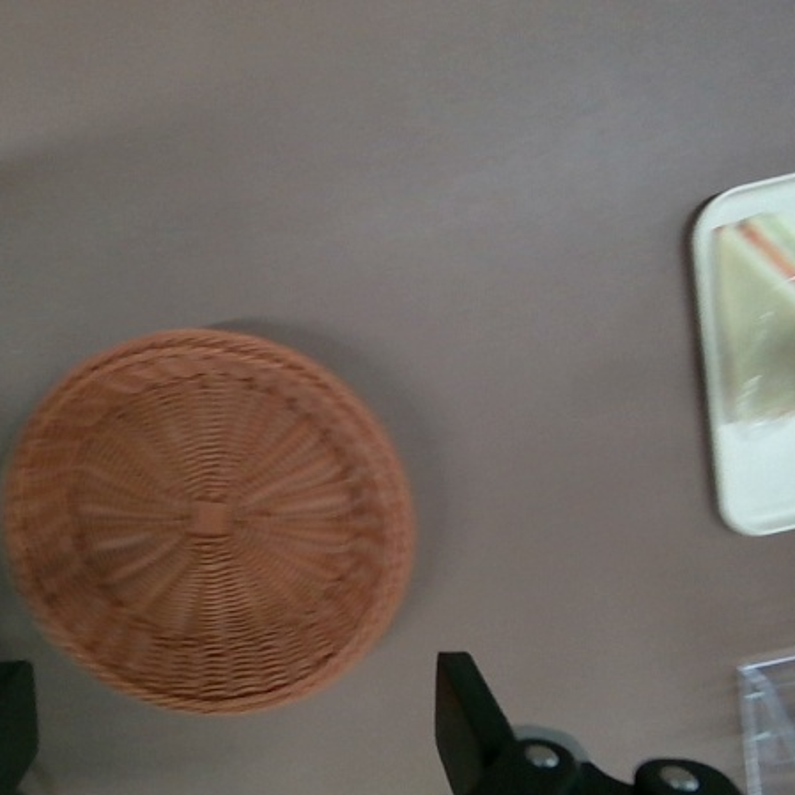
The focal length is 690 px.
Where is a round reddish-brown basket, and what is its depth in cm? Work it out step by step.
Position in the image: (209, 530)
Edge pixels: (49, 395), (369, 647)
Size in the image = sqrt((369 - 49)^2 + (647 - 395)^2) = 407 px
Physical size: about 29.0 cm
Distance from the camera = focal length * physical size / size in the image = 690 * 29.0 / 407 = 49.2 cm
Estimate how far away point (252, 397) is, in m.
0.501
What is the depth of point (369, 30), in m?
0.462
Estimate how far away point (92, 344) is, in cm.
51.3
